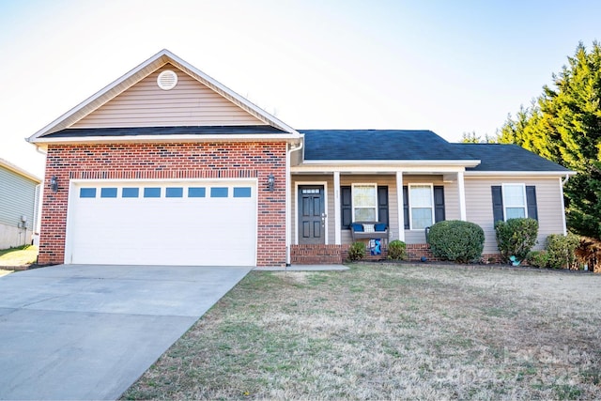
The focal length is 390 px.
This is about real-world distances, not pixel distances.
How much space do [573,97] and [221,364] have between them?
19020 mm

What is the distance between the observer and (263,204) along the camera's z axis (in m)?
9.56

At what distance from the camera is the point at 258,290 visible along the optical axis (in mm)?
6594

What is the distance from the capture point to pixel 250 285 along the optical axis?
704cm

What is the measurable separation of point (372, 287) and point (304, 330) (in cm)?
298

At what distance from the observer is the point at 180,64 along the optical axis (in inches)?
401

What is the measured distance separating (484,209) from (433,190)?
1795 mm

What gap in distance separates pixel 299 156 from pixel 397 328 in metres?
7.39

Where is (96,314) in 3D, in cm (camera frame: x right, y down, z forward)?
(-263, 146, 499)

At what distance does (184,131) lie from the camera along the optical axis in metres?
9.84

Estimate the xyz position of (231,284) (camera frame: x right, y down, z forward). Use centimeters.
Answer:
(-126, 153, 708)

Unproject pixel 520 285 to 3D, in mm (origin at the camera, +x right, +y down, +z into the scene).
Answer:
(4603, 1767, 8094)

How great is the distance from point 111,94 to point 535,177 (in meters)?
13.5

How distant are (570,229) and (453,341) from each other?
46.3ft

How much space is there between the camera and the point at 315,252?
10.8m

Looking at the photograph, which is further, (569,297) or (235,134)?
(235,134)

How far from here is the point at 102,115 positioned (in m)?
10.5

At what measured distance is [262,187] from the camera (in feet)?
31.6

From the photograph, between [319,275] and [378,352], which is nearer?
[378,352]

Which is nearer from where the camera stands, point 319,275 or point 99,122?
point 319,275

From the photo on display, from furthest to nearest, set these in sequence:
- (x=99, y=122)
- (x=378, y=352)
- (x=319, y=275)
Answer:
(x=99, y=122)
(x=319, y=275)
(x=378, y=352)

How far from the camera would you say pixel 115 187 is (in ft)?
32.9

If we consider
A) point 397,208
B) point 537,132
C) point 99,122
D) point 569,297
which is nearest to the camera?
point 569,297
